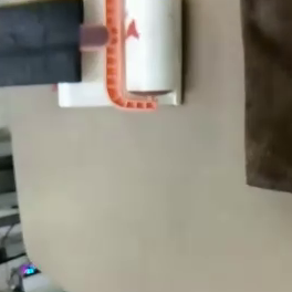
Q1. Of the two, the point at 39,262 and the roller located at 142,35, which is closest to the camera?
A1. the roller located at 142,35

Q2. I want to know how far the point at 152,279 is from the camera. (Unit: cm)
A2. about 45.8 cm

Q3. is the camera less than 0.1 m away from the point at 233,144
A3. no

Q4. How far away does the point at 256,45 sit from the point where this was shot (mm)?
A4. about 303 mm

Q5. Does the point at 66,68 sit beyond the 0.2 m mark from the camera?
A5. yes

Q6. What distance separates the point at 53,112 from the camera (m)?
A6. about 0.608 m

